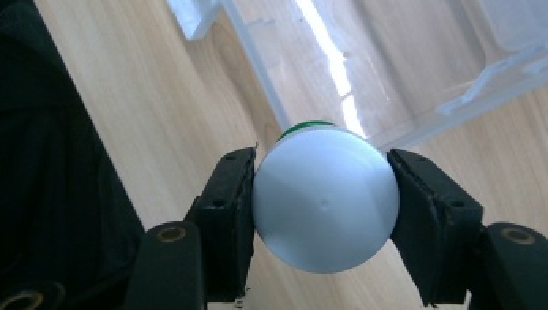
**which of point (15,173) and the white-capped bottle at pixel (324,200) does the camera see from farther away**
point (15,173)

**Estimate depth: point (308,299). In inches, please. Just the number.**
11.5

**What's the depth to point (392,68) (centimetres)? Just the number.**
28.6

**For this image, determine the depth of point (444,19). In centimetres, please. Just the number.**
28.3

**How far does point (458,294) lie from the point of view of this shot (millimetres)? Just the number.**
73

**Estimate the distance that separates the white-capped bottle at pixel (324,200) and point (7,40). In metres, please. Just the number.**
0.389

